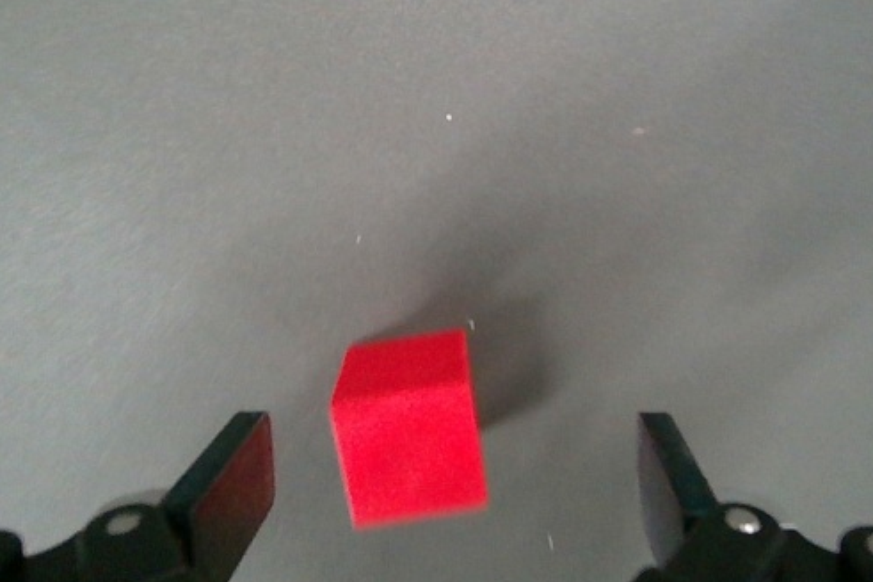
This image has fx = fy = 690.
- For my lab report, what is the width of the red cube @ x=411, y=431 (cm)? Round it. Format: JSON
- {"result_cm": 3}
- How far is the red cube @ x=411, y=431 from where the picture was taken (cm)? Round it. Format: JSON
- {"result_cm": 16}
